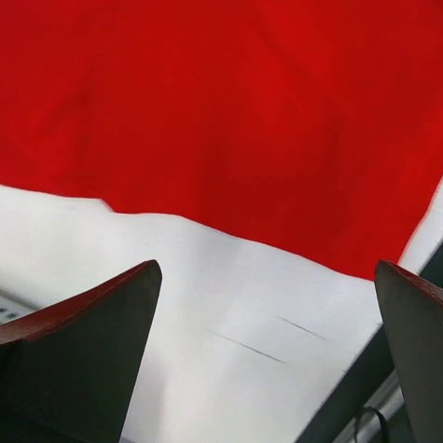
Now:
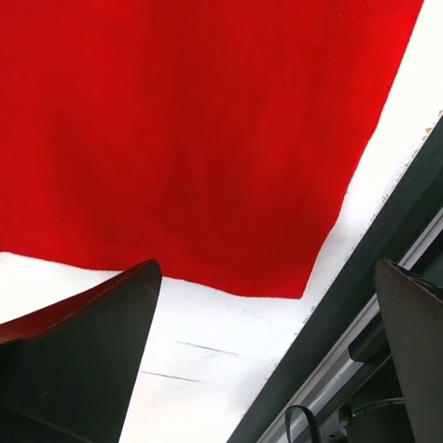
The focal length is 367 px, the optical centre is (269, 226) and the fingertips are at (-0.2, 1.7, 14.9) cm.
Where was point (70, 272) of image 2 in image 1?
[201, 230]
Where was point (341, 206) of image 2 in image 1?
[430, 202]
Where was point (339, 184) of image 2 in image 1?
[429, 183]
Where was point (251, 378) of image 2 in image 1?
[330, 368]
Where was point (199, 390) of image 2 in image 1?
[283, 374]
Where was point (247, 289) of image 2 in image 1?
[344, 267]
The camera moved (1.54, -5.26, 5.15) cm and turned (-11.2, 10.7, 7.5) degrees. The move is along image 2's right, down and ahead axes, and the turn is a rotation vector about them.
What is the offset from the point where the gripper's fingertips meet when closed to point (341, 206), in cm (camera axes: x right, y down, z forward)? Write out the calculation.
In image 1: (430, 202)
Lens distortion: small
With the camera's turn undone = (430, 202) rotated by (11.2, -10.7, -7.5) degrees = (349, 116)
Parallax in y = 116 - 206 = -90 px
Pixels from centre = 116 - 226 = -110 px
Depth = (focal length · move down - pixels from centre · move ahead) / parallax = (367 · (-5.26) - (-110) · 5.15) / (-90) = (-1930.42 - (-566.5)) / (-90) = -1363.92 / (-90) = 15.2 cm
Right of the camera = (x - centre x) · depth / focal length = (341 - 269) · 15.2 / 367 = 3.0 cm
Down from the camera = (y - centre y) · depth / focal length = (206 - 226) · 15.2 / 367 = -0.8 cm
Offset = (right, down, depth) - fingertips = (3.0, -0.8, 15.2) - (-0.2, 1.7, 14.9) = (3.2, -2.5, 0.3) cm
Would closing now pinch that exact spot? no
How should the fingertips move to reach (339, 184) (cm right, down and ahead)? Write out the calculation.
In image 1: (429, 183)
Lens distortion: small
With the camera's turn undone = (429, 183) rotated by (11.2, -10.7, -7.5) degrees = (347, 96)
Parallax in y = 96 - 184 = -88 px
Pixels from centre = 96 - 226 = -130 px
Depth = (focal length · move down - pixels from centre · move ahead) / parallax = (367 · (-5.26) - (-130) · 5.15) / (-88) = (-1930.42 - (-669.5)) / (-88) = -1260.92 / (-88) = 14.3 cm
Right of the camera = (x - centre x) · depth / focal length = (339 - 269) · 14.3 / 367 = 2.7 cm
Down from the camera = (y - centre y) · depth / focal length = (184 - 226) · 14.3 / 367 = -1.6 cm
Offset = (right, down, depth) - fingertips = (2.7, -1.6, 14.3) - (-0.2, 1.7, 14.9) = (2.9, -3.3, -0.6) cm
Would closing now pinch that exact spot? no
